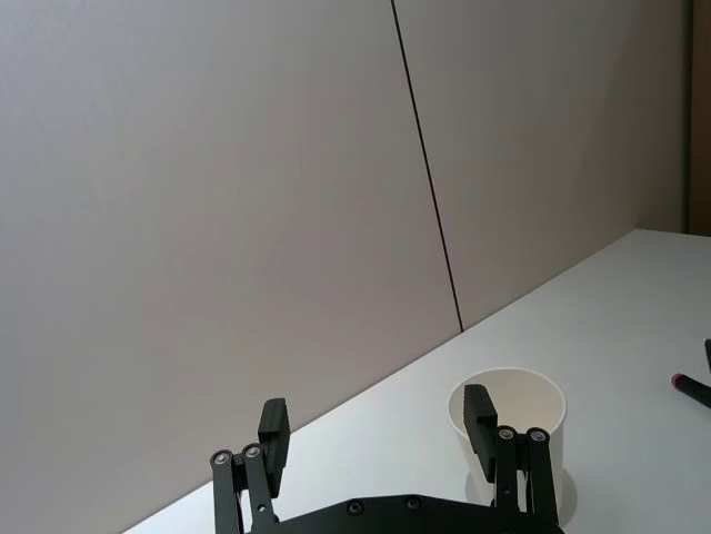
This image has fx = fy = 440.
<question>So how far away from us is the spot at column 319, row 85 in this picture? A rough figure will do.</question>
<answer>Estimated at 46 cm.</answer>
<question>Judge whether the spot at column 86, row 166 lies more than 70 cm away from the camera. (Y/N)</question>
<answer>N</answer>
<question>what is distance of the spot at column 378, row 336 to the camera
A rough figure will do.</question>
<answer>Somewhere near 55 cm.</answer>
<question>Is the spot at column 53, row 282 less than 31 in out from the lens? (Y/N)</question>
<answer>Y</answer>
